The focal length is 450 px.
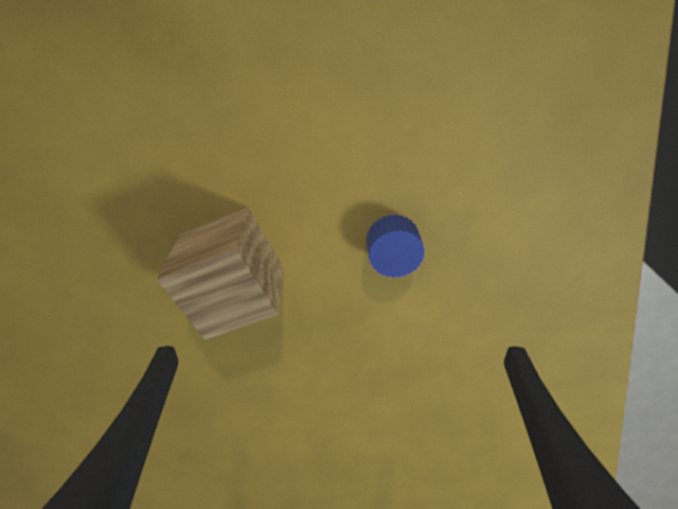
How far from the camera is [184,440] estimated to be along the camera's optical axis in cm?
34.8

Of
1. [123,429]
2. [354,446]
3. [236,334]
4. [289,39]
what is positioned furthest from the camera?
[354,446]

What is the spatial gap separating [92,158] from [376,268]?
0.154 meters

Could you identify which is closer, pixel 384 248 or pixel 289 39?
pixel 289 39

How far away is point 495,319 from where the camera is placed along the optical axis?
29.0 centimetres

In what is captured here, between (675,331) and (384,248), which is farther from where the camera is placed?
(675,331)

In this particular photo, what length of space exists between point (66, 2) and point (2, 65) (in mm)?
43

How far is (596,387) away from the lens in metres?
0.328

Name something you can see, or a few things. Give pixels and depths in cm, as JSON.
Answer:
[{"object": "cube", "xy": [224, 275], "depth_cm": 21.3}, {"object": "cap", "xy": [394, 246], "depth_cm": 23.6}]

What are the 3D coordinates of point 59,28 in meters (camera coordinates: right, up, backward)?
(-0.119, 0.096, -0.193)

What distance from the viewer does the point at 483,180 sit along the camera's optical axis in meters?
0.237

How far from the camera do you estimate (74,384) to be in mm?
311

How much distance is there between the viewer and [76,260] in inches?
10.09

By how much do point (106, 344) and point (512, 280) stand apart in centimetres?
25.8

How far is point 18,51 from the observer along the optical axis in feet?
0.647

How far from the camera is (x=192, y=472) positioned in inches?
14.61

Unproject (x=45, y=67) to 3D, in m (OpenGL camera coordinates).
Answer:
(-0.130, 0.083, -0.201)

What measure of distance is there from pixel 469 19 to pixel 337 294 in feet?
0.522
